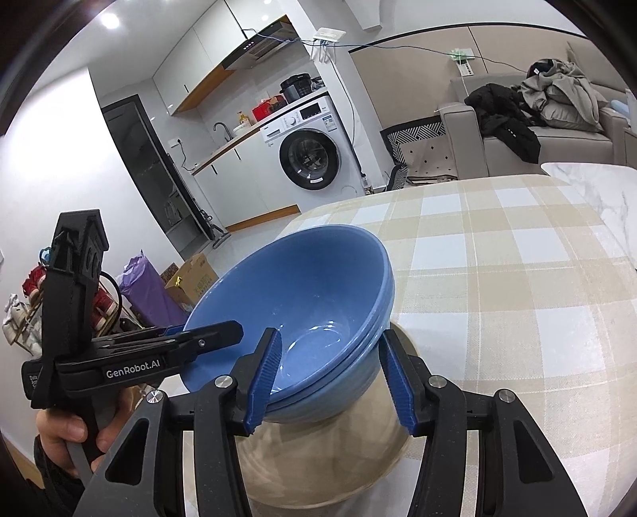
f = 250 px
| point [240, 144] or point [182, 273] in front | point [182, 273] |
| sensor-to-point [224, 124] distance | 2.45m |
| measured depth of point [451, 145] | 1.18m |
| range to point [191, 210] | 2.66m |
